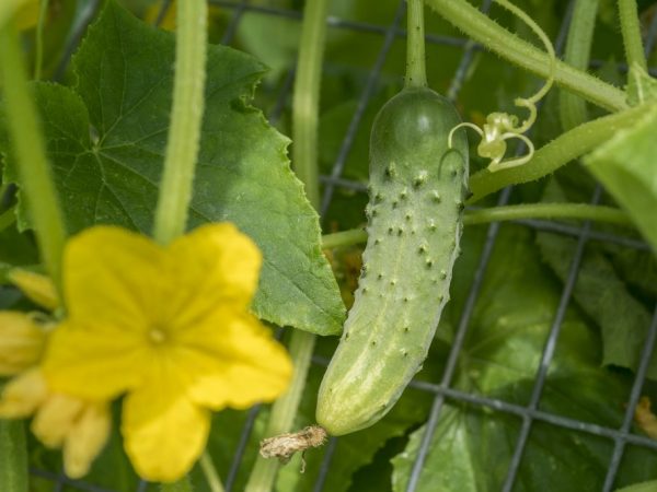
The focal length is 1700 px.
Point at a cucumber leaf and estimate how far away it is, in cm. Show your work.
Location: (603, 302)
Opposite edges: (548, 233), (656, 378)
Size in the image = √((656 - 548)² + (378 - 233)²) = 181 px
Real size ≈ 5.8 cm
Distance from the camera = focal length · real size / size in the image = 1700 · 5.8 / 181 = 54.5 cm
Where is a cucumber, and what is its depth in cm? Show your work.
Location: (399, 260)
Opposite edges: (359, 428), (435, 93)
Size in the image = √((435 - 359)² + (428 - 93)²) = 344 px
Real size ≈ 9.3 cm
Distance from the camera = focal length · real size / size in the image = 1700 · 9.3 / 344 = 46.0 cm
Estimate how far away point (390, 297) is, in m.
0.46
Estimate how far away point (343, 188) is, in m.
0.59
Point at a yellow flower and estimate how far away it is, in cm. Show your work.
Location: (163, 338)
Opposite edges: (126, 231), (203, 447)
Size in the image = √((203 - 126)² + (447 - 231)²) = 229 px
Real size ≈ 5.1 cm
Distance from the camera = focal length · real size / size in the image = 1700 · 5.1 / 229 = 37.9 cm
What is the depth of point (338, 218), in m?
0.59
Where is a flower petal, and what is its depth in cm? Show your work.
Location: (235, 363)
Opposite edges: (181, 354), (291, 373)
Size in the image = √((291 - 181)² + (373 - 354)²) = 112 px
Real size ≈ 2.5 cm
Distance from the camera = focal length · real size / size in the image = 1700 · 2.5 / 112 = 37.9 cm
